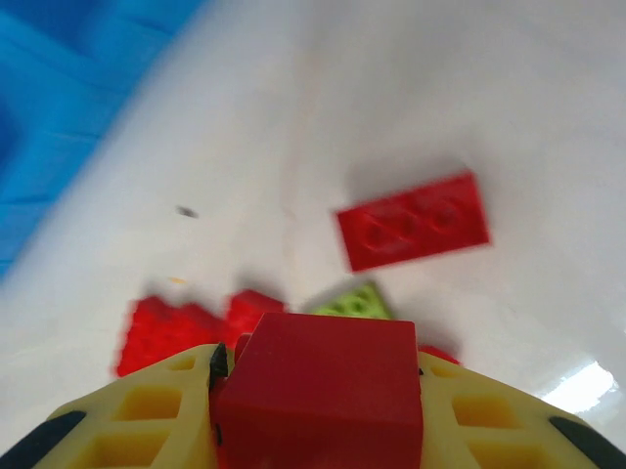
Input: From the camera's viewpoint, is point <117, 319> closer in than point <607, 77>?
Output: nope
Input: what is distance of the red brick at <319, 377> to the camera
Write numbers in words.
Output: seven centimetres
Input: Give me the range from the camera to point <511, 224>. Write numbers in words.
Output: seventeen centimetres
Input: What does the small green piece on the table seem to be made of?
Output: Plastic
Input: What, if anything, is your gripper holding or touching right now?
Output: The gripper is holding a red block between its yellow fingers.
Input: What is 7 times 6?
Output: 42
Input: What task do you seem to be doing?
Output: Picking up toy bricks
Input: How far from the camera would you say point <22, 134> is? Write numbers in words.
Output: twenty-two centimetres
